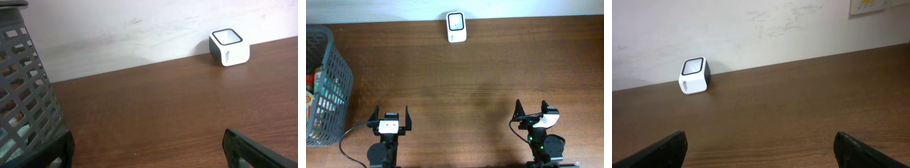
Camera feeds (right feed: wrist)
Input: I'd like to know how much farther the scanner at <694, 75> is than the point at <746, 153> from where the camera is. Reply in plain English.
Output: It's 22.3 cm farther away.
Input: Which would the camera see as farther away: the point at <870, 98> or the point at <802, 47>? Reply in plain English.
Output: My answer is the point at <802, 47>.
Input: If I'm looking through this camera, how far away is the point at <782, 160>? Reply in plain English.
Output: Roughly 26.2 cm.
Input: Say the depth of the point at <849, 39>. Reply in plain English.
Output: Maybe 58.9 cm.
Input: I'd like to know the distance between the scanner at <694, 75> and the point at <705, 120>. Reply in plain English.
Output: They're about 18.4 cm apart.
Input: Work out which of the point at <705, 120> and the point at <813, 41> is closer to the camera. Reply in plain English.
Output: The point at <705, 120> is nearer the lens.
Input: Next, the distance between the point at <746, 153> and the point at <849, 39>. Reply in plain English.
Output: 57.0 cm or so.
